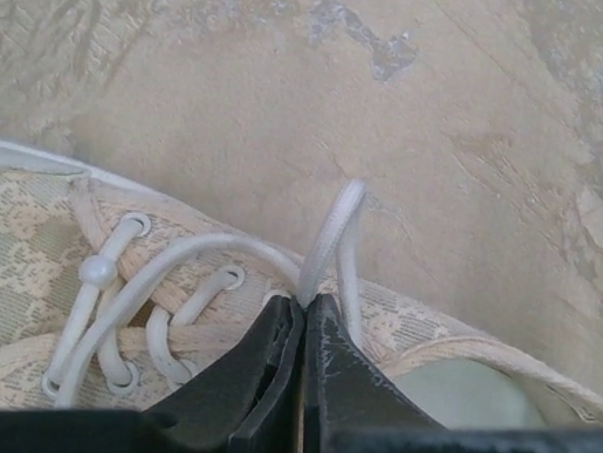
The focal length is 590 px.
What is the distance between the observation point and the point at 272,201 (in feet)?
0.800

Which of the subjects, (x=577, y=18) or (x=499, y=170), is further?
(x=577, y=18)

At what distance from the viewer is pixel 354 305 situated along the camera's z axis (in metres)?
0.161

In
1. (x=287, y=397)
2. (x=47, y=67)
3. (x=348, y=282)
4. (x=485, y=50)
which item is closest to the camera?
(x=287, y=397)

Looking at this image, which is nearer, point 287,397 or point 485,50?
point 287,397

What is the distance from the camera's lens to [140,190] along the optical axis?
0.183 meters

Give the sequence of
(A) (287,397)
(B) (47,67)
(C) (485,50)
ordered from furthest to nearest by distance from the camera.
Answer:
(C) (485,50) → (B) (47,67) → (A) (287,397)

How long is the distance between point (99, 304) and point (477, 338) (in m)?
0.105

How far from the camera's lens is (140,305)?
0.523 ft

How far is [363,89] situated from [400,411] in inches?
8.65

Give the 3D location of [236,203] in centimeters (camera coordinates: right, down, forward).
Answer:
(-2.6, -0.9, 23.9)

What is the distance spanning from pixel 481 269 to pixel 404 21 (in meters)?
0.136

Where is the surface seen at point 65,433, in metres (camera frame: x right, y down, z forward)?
(-0.013, 0.011, 0.033)

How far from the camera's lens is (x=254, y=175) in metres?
0.246

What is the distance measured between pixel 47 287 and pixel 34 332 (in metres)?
0.013

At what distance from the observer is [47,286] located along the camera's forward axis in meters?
0.177

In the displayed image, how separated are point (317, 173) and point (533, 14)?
181mm

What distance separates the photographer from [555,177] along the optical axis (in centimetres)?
29.0

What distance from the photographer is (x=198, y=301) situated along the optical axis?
0.528 feet

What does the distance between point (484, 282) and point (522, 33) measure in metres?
0.156

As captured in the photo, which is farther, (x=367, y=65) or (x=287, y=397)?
(x=367, y=65)

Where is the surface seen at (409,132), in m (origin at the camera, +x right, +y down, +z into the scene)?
(0.051, -0.045, 0.276)

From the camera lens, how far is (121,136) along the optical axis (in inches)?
9.33
